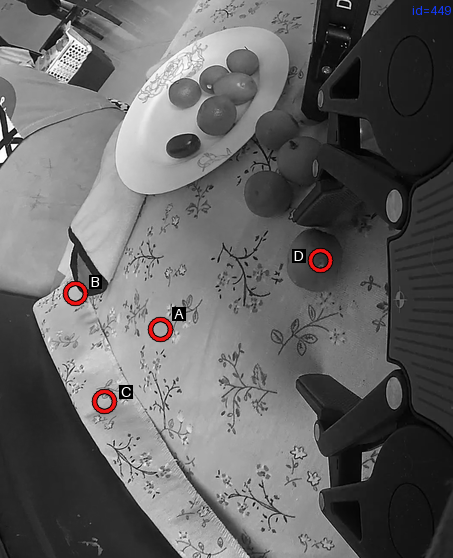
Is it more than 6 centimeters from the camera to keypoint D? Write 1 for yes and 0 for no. 1
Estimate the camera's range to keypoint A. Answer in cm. Approximately 25.0 centimeters
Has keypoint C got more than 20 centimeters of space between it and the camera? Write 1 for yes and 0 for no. 1
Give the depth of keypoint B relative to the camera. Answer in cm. Approximately 37.0 centimeters
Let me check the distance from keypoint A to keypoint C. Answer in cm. Approximately 9.1 centimeters
